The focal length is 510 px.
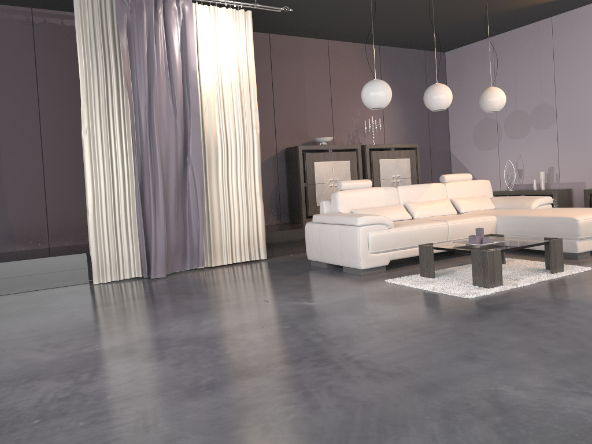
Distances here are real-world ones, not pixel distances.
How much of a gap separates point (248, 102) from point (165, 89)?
996 millimetres

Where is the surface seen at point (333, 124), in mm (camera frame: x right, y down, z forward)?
(576, -1097, 7789)

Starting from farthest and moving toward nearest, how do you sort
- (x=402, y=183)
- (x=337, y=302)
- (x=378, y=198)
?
(x=402, y=183) > (x=378, y=198) > (x=337, y=302)

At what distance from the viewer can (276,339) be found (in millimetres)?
2833

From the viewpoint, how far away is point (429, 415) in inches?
71.7

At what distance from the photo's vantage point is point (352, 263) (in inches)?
182

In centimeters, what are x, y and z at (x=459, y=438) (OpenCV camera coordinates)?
(53, 78, 165)

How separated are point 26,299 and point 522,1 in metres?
6.55

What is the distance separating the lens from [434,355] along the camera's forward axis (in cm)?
243

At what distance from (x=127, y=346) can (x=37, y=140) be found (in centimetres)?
377

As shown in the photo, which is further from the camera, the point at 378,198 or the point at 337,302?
the point at 378,198

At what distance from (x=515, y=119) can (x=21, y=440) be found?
25.4 ft

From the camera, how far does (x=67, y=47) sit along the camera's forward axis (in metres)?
5.92

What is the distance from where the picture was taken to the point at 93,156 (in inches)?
196

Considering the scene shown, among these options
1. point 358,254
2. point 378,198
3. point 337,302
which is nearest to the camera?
point 337,302

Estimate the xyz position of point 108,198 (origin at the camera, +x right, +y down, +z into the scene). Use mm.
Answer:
(-1844, 19, 5032)

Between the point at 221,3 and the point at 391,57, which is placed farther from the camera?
the point at 391,57

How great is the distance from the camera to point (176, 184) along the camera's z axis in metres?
5.23

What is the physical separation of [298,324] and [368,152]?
15.9 feet

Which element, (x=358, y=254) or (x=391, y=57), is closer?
(x=358, y=254)

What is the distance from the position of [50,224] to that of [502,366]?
5150 millimetres

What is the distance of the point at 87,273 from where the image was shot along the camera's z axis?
506cm

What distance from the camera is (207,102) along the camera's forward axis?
554 cm
